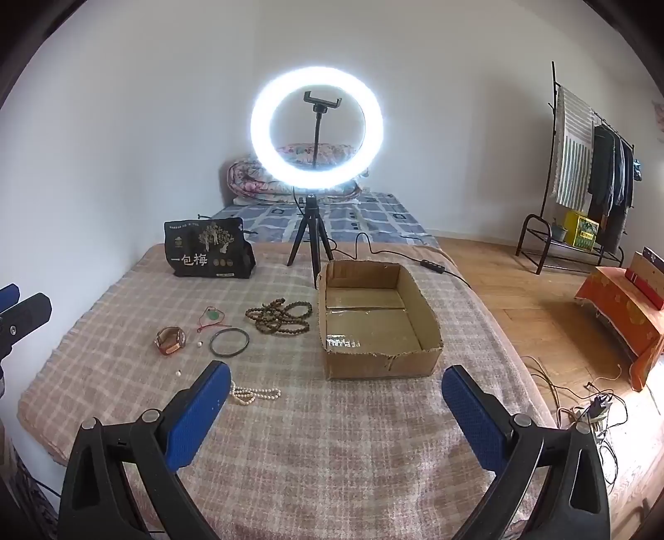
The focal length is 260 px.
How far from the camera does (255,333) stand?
0.425 metres

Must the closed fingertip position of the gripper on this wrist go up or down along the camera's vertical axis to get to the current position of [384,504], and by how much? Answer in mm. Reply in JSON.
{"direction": "down", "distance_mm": 190}

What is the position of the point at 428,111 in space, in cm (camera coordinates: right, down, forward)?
(66.7, -125.5, 140.7)

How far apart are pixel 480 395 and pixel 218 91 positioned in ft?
4.976

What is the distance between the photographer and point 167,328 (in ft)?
1.295

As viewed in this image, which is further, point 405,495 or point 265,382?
point 265,382

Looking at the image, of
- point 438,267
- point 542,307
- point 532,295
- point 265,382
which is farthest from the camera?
point 532,295

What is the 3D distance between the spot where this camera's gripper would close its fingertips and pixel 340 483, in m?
0.197

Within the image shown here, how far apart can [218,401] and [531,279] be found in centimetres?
187.1

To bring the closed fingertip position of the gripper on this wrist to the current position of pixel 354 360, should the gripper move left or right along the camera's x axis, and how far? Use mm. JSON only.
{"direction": "right", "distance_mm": 24}

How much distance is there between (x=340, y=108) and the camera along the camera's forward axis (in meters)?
1.433

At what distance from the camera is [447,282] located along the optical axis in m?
0.592

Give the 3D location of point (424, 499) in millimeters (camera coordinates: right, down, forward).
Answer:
(97, 228, 193)

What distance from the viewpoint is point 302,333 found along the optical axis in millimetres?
431

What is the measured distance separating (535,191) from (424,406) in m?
2.312

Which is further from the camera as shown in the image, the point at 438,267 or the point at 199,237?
the point at 438,267

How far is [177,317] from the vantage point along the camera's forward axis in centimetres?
44.8

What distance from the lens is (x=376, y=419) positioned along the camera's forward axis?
293 mm

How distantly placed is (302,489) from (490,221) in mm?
2213

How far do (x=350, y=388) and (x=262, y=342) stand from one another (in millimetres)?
166

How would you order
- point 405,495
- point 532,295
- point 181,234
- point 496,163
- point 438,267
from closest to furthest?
point 405,495 < point 181,234 < point 438,267 < point 532,295 < point 496,163

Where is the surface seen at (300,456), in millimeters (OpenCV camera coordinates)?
(-39, 193, 247)

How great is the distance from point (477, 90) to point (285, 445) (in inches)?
88.38

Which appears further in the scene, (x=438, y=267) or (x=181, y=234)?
(x=438, y=267)

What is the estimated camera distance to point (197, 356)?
368 millimetres

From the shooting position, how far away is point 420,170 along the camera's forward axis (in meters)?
1.650

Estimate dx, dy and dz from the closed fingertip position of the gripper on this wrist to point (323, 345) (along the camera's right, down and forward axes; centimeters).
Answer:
(-1.5, 3.6, 19.0)
